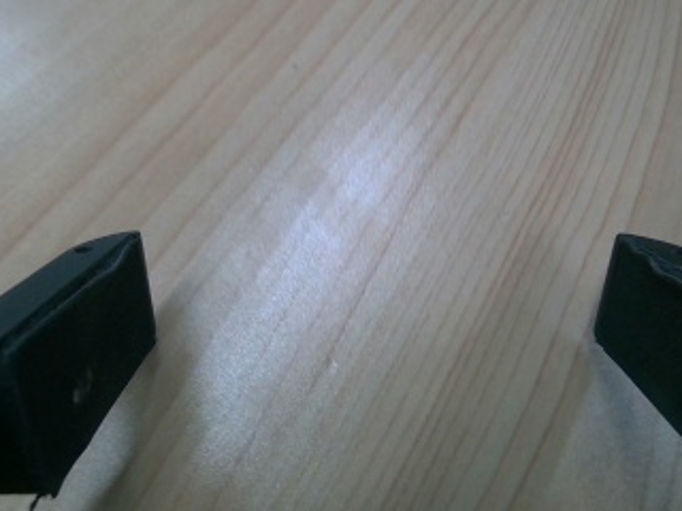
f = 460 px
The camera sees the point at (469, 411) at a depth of 0.095 m.
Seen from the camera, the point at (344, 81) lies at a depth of 0.131 m.
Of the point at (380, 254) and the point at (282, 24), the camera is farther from the point at (282, 24).
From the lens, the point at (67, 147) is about 0.120 m away.
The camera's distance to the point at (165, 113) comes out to 0.125 m.
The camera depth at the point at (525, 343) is 0.101 m.
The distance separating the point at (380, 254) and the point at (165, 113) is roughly 0.070 m.
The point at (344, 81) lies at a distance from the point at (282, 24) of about 0.029 m.
